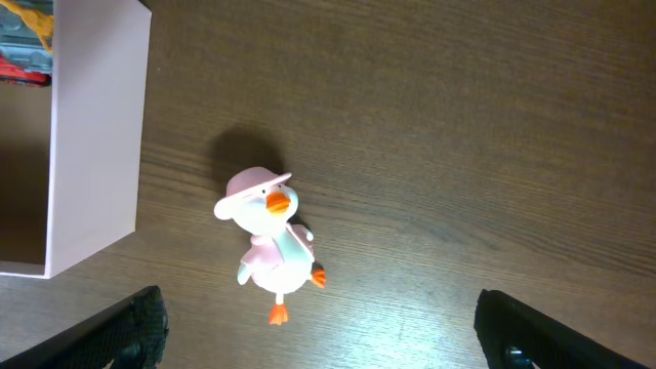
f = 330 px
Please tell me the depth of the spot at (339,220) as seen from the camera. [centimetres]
30.7

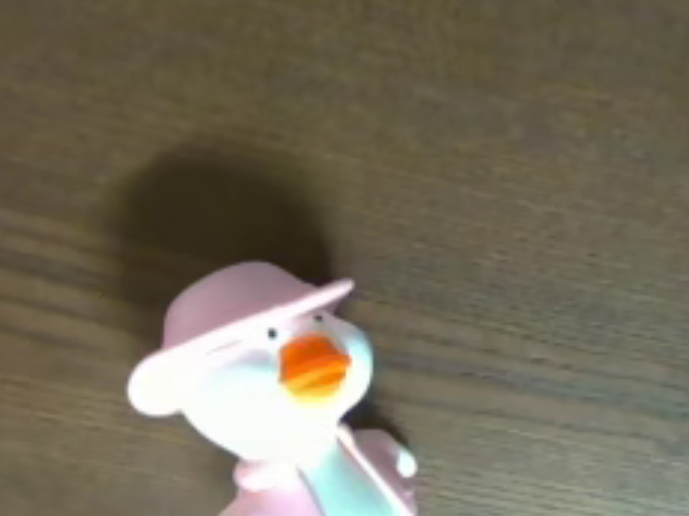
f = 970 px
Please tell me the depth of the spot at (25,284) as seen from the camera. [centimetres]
30.2

